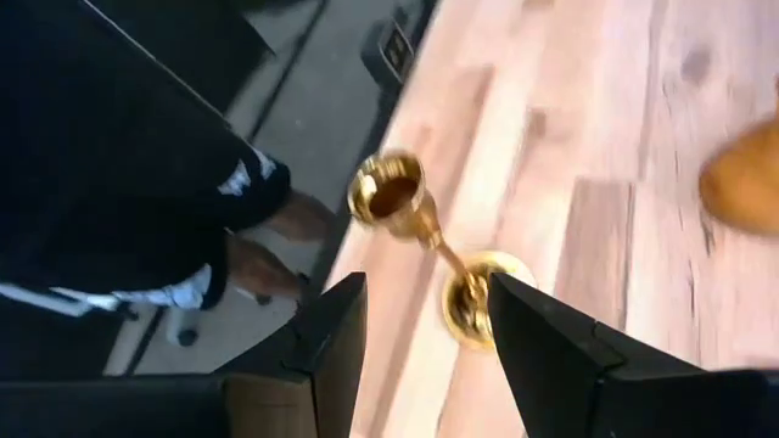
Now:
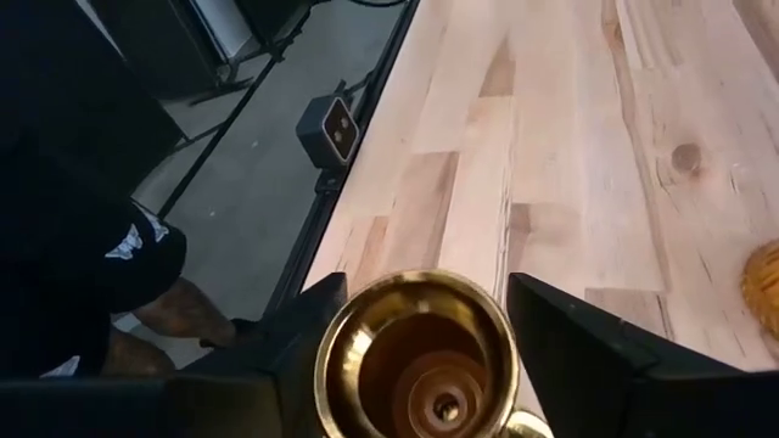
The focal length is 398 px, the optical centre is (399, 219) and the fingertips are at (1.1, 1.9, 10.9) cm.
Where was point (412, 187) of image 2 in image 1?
[452, 101]
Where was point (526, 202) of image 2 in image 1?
[543, 109]
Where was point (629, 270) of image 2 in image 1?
[614, 163]
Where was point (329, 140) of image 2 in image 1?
[387, 62]
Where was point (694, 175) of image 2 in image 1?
[695, 81]
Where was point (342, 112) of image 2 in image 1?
[398, 36]
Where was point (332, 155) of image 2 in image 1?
[390, 73]
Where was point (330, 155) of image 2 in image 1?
[388, 73]
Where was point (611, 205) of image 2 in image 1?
[614, 107]
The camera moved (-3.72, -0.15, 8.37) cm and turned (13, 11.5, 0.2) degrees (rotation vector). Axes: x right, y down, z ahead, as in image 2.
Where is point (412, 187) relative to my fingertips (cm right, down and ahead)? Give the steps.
In image 1: (452, 101)
Lens distortion: small
Without the rotation = (452, 101) rotated by (-13, -11.5, -0.2) degrees = (371, 195)
Shift in x = 371 - 412 = -41 px
Pixels from centre = 371 - 399 = -28 px
Depth = (focal length * move right - pixels from centre * move ahead) / shift = (398 * (-3.72) - (-28) * 8.37) / (-41) = (-1480.56 - (-234.36)) / (-41) = -1246.2 / (-41) = 30.4 cm
Right of the camera = (x - centre x) * depth / focal length = (412 - 399) * 30.4 / 398 = 1.0 cm
Down from the camera = (y - centre y) * depth / focal length = (187 - 219) * 30.4 / 398 = -2.4 cm
From the fingertips = (right, down, depth) - fingertips = (1.0, -2.4, 30.4) - (1.1, 1.9, 10.9) = (-0.1, -4.3, 19.5) cm
Between the fingers? no
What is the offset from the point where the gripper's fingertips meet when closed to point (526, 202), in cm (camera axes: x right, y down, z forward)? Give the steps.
In image 1: (543, 109)
Lens distortion: small
Without the rotation = (543, 109) rotated by (-13, -11.5, -0.2) degrees = (454, 205)
Shift in x = 454 - 526 = -72 px
Pixels from centre = 454 - 399 = 55 px
Depth = (focal length * move right - pixels from centre * move ahead) / shift = (398 * (-3.72) - 55 * 8.37) / (-72) = (-1480.56 - 460.35) / (-72) = -1940.91 / (-72) = 27.0 cm
Right of the camera = (x - centre x) * depth / focal length = (526 - 399) * 27.0 / 398 = 8.6 cm
Down from the camera = (y - centre y) * depth / focal length = (202 - 219) * 27.0 / 398 = -1.2 cm
From the fingertips = (right, down, depth) - fingertips = (8.6, -1.2, 27.0) - (1.1, 1.9, 10.9) = (7.5, -3.1, 16.1) cm
Between the fingers? no
